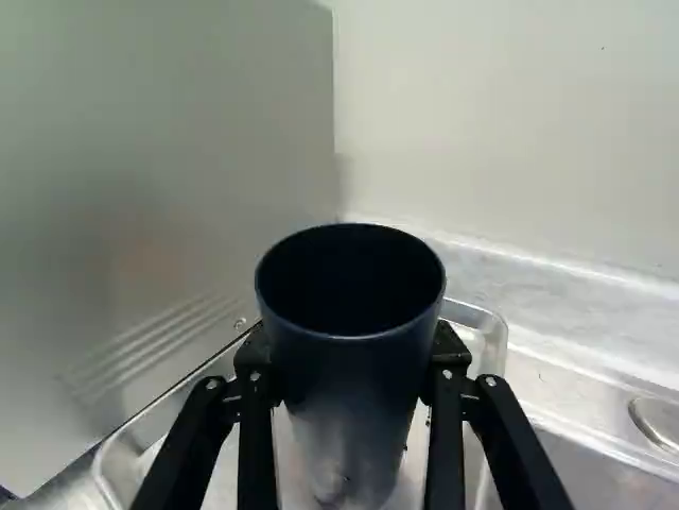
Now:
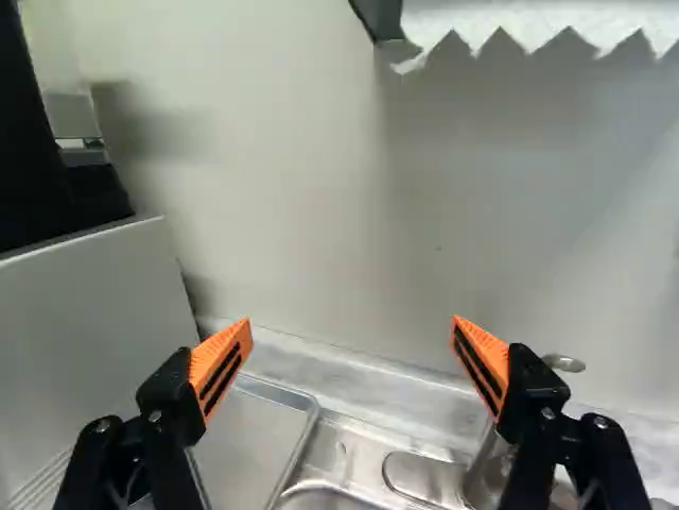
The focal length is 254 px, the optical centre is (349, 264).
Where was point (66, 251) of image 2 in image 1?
out of view
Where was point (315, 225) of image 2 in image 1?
[565, 21]
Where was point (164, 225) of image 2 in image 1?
[331, 29]
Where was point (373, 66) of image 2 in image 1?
out of view
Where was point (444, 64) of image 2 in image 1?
out of view
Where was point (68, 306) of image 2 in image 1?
[227, 73]
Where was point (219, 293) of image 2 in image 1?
[358, 175]
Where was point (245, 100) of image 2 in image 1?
out of view
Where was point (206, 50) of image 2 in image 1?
out of view
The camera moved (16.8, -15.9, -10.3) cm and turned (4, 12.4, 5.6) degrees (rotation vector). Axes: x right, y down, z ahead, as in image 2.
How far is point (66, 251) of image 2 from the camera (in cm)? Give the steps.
Same point in image 1: out of view, so can't triangulate
Estimated depth ≈ 25.9 cm
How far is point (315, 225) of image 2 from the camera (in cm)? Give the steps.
Same point in image 1: (565, 21)
Lens distortion: too large to triangulate
Estimated depth ≈ 36.6 cm
